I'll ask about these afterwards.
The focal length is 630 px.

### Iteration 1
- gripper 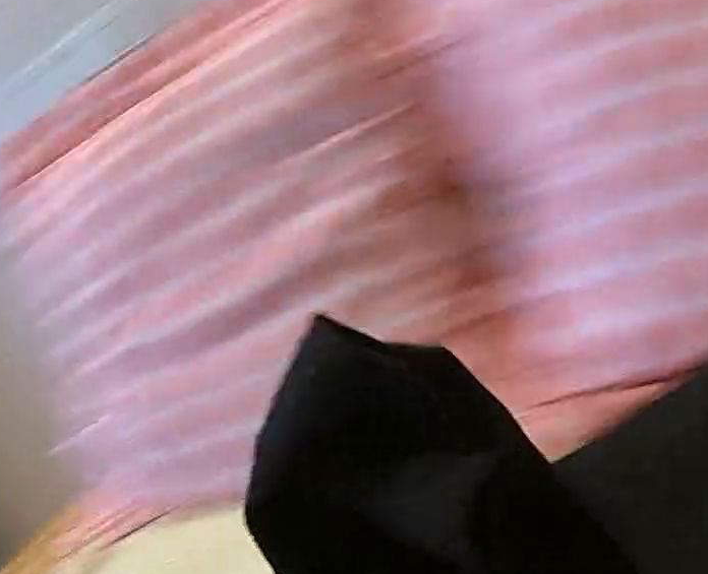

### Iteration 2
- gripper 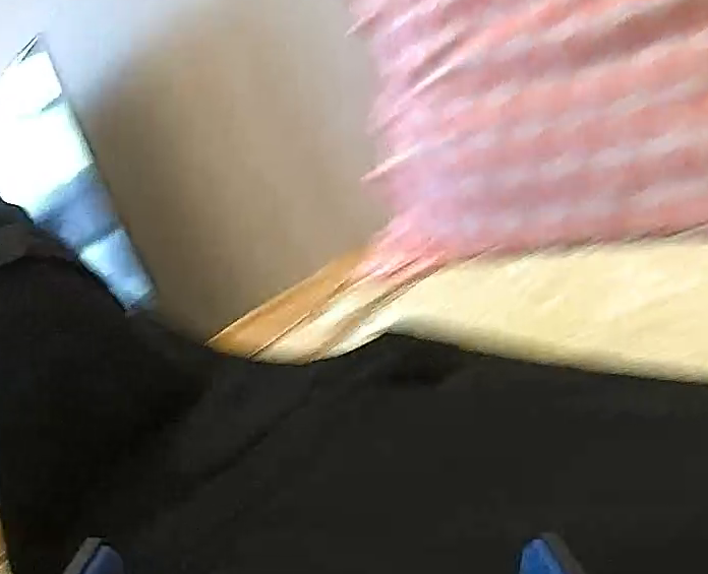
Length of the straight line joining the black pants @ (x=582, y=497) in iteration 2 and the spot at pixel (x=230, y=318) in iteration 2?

Around 0.936 metres, point to point.

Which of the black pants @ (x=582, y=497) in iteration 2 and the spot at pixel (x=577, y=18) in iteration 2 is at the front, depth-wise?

The black pants @ (x=582, y=497) in iteration 2 is closer.

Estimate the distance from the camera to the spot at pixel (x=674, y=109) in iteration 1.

Maybe 0.366 metres.

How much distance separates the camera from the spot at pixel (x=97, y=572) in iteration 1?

About 0.517 metres.

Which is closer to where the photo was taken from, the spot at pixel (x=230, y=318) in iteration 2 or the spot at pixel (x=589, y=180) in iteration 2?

The spot at pixel (x=589, y=180) in iteration 2 is closest.

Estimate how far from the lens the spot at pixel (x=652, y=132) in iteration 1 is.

I'd say 0.376 metres.

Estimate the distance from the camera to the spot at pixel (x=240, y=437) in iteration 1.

Depth: 0.537 metres.

